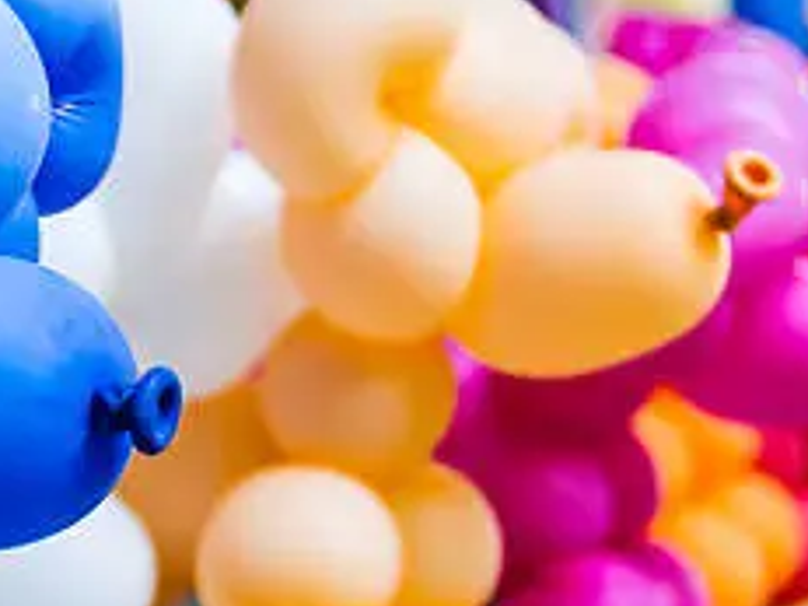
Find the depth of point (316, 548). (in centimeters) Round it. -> 92cm
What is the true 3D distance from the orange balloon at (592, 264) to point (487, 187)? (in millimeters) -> 58mm
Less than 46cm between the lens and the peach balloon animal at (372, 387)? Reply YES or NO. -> NO
